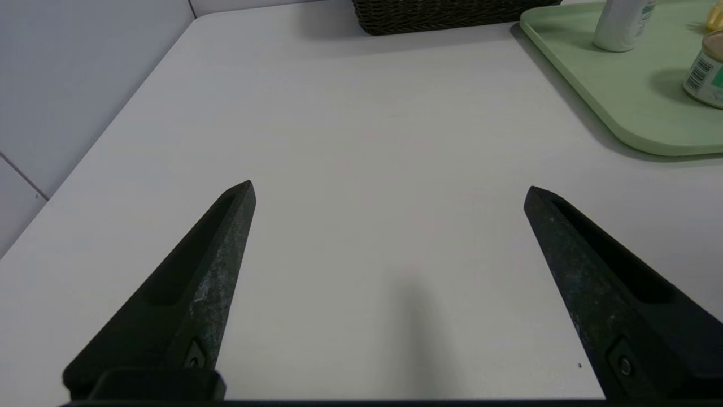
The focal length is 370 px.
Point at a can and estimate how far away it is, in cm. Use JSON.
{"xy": [704, 79], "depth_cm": 27.5}
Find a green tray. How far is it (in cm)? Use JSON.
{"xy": [626, 82], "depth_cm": 31.4}
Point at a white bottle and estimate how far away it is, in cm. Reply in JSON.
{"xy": [621, 24], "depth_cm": 33.4}
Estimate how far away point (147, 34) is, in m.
0.437
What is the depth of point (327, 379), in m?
0.168
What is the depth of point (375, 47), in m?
0.419
